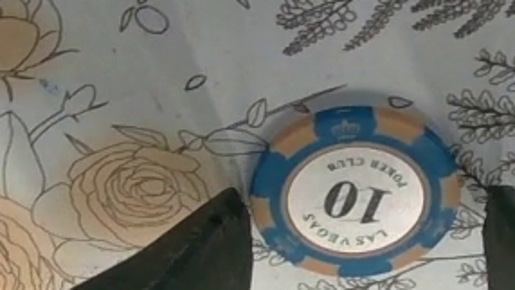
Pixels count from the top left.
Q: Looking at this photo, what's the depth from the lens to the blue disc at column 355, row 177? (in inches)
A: 5.7 in.
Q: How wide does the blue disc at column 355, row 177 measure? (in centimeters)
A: 4.0 cm.
